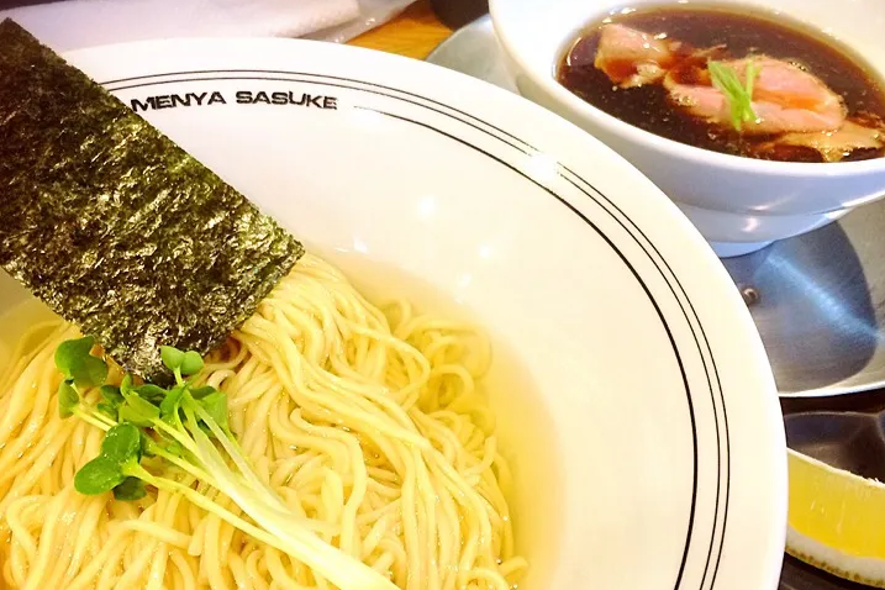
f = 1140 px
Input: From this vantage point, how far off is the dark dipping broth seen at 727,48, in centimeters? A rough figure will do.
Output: roughly 36 cm
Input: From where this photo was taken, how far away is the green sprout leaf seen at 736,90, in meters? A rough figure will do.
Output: roughly 0.33 m
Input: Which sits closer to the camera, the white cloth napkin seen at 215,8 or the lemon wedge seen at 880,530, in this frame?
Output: the lemon wedge
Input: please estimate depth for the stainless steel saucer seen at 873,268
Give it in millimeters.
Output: roughly 344 mm
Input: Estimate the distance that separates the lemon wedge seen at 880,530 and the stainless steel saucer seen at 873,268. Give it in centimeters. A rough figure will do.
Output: roughly 10 cm
